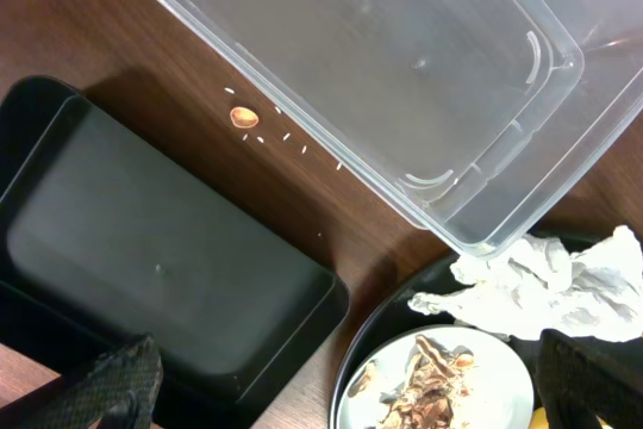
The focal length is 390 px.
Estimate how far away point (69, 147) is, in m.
0.288
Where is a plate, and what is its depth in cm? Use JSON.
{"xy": [501, 405], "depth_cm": 36.8}
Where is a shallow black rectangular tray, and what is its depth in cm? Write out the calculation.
Position in the image: (118, 254)
Opposite edges: (58, 371), (195, 177)
Apparent span = sqrt((195 - 58)^2 + (371 - 177)^2) = 237 px
Physical span: about 18.0 cm
Distance = focal length * physical span / apparent span = 390 * 18.0 / 237 = 29.6 cm
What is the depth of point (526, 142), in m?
0.312
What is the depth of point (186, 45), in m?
0.282
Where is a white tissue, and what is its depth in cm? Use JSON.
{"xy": [544, 287], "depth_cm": 31.8}
